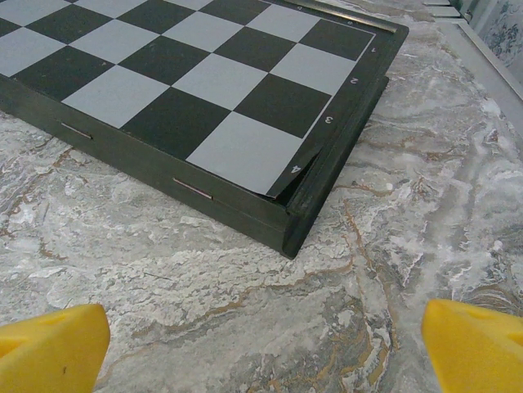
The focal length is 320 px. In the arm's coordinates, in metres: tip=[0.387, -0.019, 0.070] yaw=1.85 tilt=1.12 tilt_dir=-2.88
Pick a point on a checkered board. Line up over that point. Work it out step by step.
Checkered board: at (234, 86)
Going straight down, the gripper lands at: (261, 358)
Gap right in the image ≈ -0.015 m
Gap up in the image ≈ 0.127 m
Image right, in the arm's axes = (cos(yaw), sin(yaw)) = (cos(1.85), sin(1.85)) = (-0.276, 0.961)
Image up, in the arm's axes = (-sin(yaw), cos(yaw)) = (-0.961, -0.276)
Move = gap right × image right + gap up × image up = -0.015 × (-0.276, 0.961) + 0.127 × (-0.961, -0.276) = (-0.118, -0.049) m
Goal = tip + move = (0.387, -0.019) + (-0.118, -0.049) = (0.269, -0.068) m
Length of the move = √((-0.118)² + (-0.049)²) = 0.128 m
Lined up before moving (within 0.02 m)? 0.128 ≥ 0.02, so no
